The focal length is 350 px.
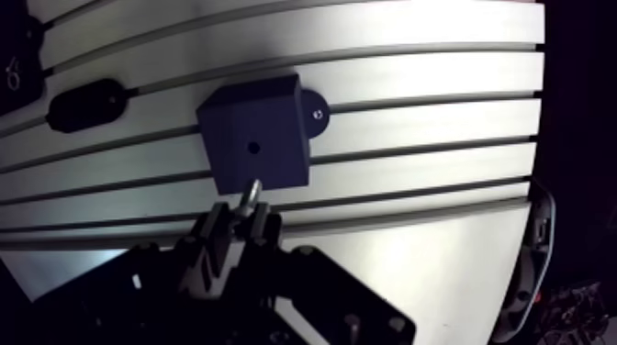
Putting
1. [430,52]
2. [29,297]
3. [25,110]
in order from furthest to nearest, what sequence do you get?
[29,297]
[25,110]
[430,52]

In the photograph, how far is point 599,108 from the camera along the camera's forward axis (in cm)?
118.8

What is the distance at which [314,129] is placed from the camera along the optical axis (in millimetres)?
313

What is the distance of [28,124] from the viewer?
1.092 ft

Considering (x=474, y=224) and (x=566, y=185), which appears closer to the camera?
(x=474, y=224)

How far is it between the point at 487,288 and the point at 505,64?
29.2 cm

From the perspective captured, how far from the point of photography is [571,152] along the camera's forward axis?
1.307 meters

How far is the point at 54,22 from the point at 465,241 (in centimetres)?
52.6

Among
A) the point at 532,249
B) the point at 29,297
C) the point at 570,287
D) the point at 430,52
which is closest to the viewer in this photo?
the point at 430,52

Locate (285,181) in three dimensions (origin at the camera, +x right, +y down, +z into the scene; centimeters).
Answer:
(-1.5, -0.1, 27.6)

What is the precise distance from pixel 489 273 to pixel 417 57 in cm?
29.2

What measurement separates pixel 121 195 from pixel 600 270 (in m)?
2.632

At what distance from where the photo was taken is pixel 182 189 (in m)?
0.365

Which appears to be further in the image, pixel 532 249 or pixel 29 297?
pixel 29 297

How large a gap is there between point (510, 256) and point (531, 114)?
185mm

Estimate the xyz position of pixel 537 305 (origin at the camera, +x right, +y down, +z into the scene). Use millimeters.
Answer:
(1476, 781, 1775)

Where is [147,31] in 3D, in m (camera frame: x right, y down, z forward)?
(-0.147, -0.141, 0.283)

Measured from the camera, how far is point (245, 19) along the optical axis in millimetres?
280

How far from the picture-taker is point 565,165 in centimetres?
134.1

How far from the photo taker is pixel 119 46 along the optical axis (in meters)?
0.295

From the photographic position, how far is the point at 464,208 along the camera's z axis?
36.6cm

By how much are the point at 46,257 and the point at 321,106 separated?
454 millimetres

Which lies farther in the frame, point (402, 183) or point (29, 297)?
point (29, 297)
